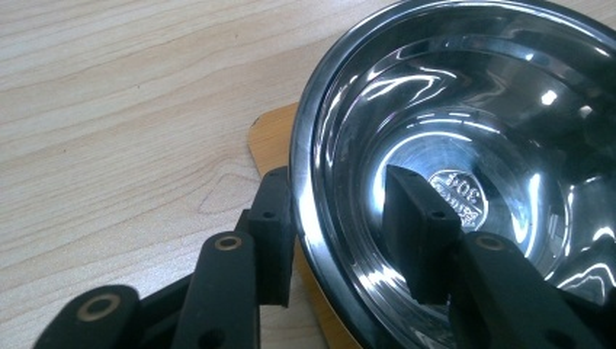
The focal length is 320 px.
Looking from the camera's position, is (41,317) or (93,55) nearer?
(41,317)

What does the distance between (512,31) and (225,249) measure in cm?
12.6

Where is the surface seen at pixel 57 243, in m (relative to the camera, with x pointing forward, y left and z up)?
(0.124, 0.100, -0.028)

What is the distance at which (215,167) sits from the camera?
13.8 centimetres

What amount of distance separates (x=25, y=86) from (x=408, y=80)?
0.171 m

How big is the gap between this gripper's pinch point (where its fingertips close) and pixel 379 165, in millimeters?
20

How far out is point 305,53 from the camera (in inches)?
6.32

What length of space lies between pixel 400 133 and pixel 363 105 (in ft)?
0.088

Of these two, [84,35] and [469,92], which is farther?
[84,35]

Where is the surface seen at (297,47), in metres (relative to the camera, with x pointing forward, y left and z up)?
(0.162, 0.006, 0.065)

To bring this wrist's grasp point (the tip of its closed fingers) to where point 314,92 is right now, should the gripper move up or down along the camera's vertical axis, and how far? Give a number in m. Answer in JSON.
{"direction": "up", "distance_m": 0.032}

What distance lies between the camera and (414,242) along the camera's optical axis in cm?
7.6

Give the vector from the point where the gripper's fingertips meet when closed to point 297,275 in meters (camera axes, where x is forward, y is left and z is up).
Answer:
(0.011, 0.014, -0.033)

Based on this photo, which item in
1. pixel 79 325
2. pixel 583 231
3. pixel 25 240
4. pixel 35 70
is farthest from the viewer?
pixel 35 70

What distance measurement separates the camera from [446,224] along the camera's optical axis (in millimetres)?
70

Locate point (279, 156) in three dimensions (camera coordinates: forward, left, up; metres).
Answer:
(0.138, 0.013, 0.008)

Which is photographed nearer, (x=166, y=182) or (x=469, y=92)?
(x=469, y=92)

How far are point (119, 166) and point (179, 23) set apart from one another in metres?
0.080

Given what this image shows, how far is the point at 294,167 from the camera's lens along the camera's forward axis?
8.7 cm

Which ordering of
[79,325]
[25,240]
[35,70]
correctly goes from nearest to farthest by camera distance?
[79,325] < [25,240] < [35,70]

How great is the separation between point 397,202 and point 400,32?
62 mm

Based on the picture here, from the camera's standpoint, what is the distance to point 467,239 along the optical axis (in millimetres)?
68

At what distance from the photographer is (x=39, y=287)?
11.9 cm

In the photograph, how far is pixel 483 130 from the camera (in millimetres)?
121

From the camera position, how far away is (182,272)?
12.3 centimetres

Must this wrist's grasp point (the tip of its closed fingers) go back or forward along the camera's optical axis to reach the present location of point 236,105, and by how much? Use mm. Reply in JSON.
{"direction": "forward", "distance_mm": 35}
